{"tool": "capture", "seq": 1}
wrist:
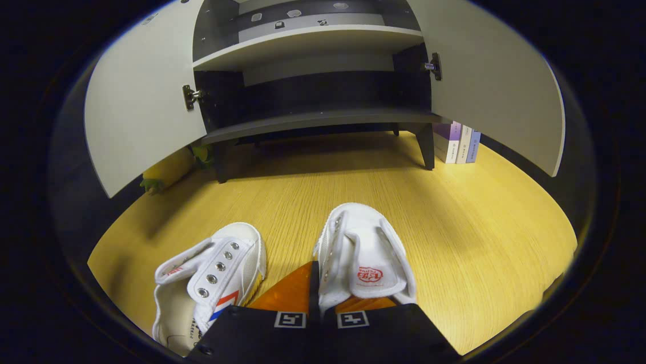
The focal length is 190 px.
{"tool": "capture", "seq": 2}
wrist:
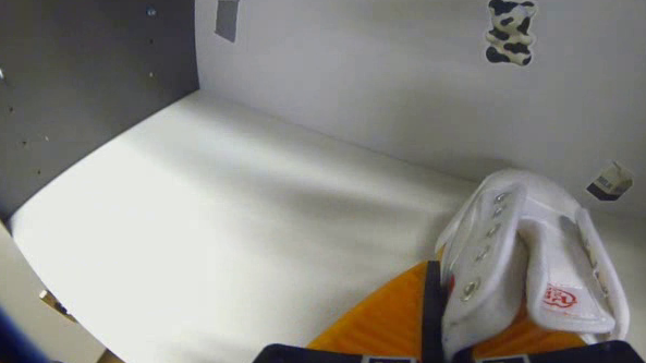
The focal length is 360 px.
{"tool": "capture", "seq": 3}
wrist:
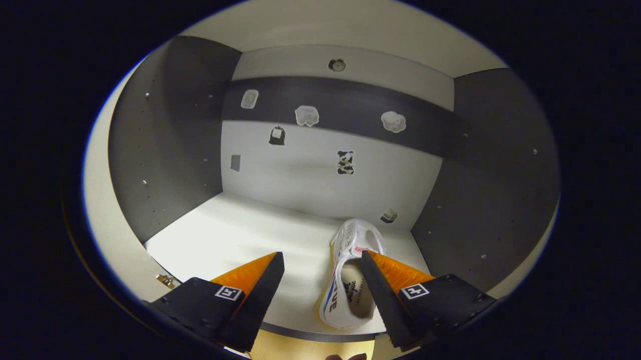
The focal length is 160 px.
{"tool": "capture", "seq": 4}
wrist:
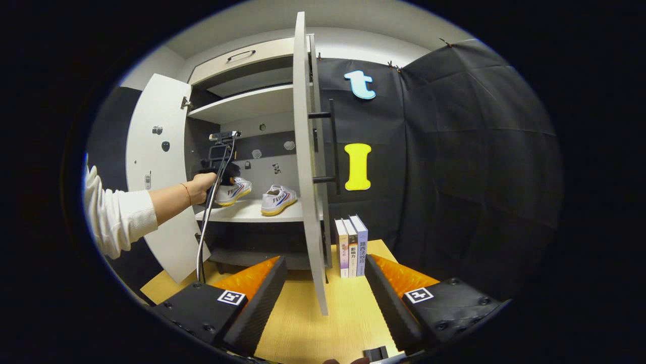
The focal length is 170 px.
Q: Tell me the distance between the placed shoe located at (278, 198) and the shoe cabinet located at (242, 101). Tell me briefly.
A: Roughly 42.1 cm in a straight line.
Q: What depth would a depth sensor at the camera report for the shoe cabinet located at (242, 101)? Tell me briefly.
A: Somewhere near 44.8 cm.
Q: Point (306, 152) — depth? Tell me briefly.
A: The depth is 18.0 cm.
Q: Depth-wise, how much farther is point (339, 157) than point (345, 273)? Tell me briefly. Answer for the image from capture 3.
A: Estimated 15.2 cm.
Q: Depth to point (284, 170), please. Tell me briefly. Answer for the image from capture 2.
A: That's 29.3 cm.
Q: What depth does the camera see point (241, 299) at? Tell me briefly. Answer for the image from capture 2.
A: Its depth is about 20.2 cm.
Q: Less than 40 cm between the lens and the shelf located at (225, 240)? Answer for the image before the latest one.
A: Yes
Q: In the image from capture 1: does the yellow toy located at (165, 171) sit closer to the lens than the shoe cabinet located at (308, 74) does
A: Yes
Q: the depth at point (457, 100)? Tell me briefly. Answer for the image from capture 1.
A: 19.1 cm, roughly.
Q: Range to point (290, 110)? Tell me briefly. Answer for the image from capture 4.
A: Approximately 65.2 cm.
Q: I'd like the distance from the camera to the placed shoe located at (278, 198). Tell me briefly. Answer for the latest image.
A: Depth: 51.8 cm.
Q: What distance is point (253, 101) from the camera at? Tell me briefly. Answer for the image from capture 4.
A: Close to 46.9 cm.
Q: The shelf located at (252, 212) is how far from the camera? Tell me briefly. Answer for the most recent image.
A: Roughly 52.1 cm from the viewpoint.
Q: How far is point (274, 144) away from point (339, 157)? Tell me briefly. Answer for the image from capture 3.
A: My estimate is 13.6 cm.
